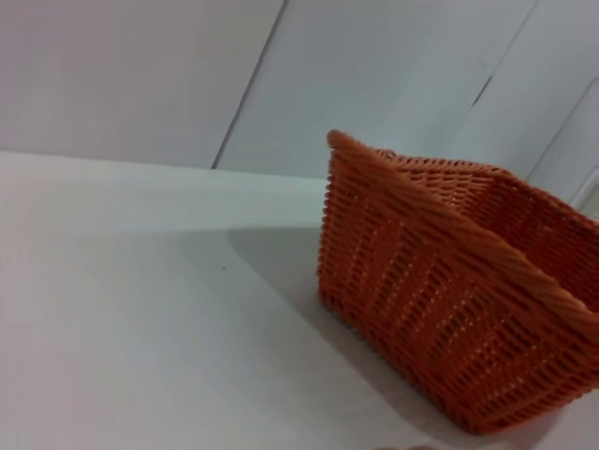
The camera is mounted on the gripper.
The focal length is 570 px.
> Along the viewing direction, how far away is point (335,426)?
0.255 m.
> Give a pixel on the tabletop, and its distance along the optical axis in m. (Use n/a if it's out of view.)
(141,308), 0.267 m
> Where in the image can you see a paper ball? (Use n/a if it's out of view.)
n/a
> Length of the straight line joining point (199,250) and point (129,269)?
0.058 m.
